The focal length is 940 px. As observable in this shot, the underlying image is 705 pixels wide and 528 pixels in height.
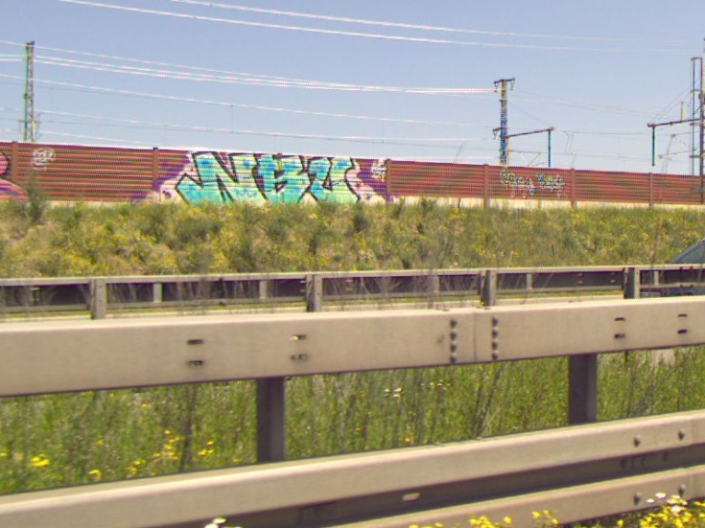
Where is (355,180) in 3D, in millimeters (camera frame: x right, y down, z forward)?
(156, -3452, 40455)

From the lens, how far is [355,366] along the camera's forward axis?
10.8 feet

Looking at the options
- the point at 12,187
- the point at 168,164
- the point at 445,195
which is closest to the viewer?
the point at 12,187

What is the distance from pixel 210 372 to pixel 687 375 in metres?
3.10

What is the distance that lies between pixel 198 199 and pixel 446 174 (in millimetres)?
11845

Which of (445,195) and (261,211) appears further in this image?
(445,195)

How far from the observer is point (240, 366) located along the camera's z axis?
293 cm

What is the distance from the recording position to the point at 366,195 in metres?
40.5

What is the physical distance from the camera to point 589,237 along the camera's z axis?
40.4m

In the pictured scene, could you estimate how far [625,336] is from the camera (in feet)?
11.7

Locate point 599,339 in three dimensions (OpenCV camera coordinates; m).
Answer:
(0.95, 0.28, 3.58)

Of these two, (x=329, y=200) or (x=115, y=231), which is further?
(x=329, y=200)

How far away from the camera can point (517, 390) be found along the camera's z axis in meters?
5.27

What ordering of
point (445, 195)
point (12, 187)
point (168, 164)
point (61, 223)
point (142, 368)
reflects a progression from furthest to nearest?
point (445, 195)
point (168, 164)
point (12, 187)
point (61, 223)
point (142, 368)

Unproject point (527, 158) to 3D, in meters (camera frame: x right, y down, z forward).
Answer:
(8.29, -4.79, 44.00)

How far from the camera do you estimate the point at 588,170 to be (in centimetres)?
4575

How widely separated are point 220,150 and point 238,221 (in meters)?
5.91

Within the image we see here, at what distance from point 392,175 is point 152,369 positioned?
1524 inches

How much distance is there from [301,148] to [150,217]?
809cm

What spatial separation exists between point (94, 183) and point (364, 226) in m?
10.2

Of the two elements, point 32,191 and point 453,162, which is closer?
point 32,191

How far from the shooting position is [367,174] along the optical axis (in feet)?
133

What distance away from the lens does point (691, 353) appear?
16.7 feet
